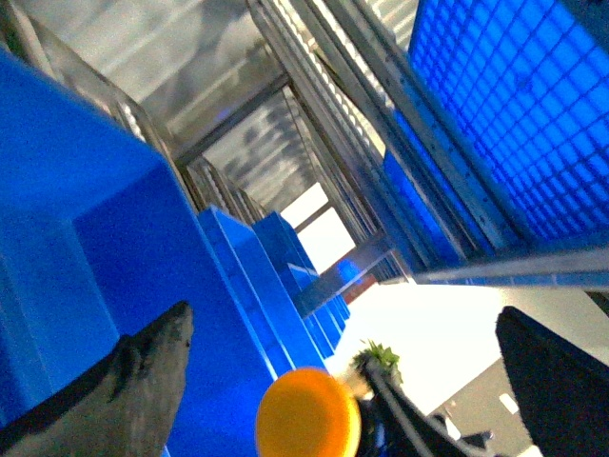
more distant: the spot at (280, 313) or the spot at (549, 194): the spot at (280, 313)
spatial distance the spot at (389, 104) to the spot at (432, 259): 41.1 centimetres
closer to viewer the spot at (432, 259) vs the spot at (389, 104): the spot at (389, 104)
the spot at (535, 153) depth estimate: 38.0 centimetres
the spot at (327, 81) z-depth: 104.8 centimetres
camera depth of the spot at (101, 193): 54.4 centimetres
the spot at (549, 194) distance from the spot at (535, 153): 4.8 centimetres
